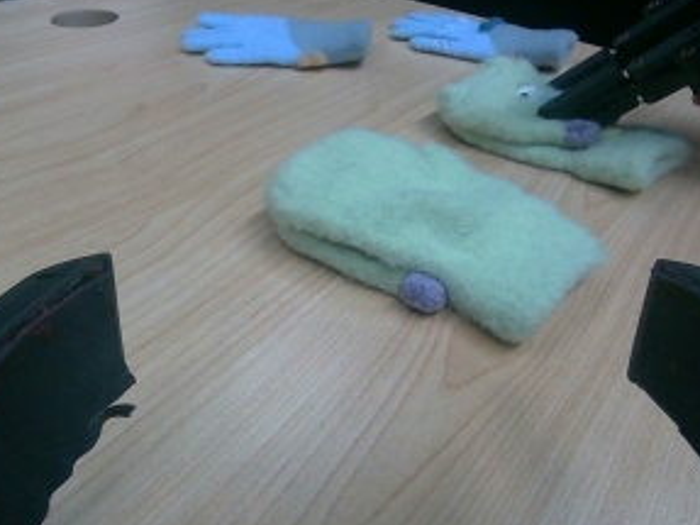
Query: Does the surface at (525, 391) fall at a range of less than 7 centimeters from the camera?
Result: No
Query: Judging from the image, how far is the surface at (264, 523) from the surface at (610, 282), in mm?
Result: The distance is about 151 millimeters.
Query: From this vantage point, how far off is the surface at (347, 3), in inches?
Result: The depth is 18.9 inches.
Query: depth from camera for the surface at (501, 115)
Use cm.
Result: 26.8 centimeters or so.
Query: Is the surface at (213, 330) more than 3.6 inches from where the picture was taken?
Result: Yes
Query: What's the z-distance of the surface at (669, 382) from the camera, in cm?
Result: That's 8.4 centimeters.
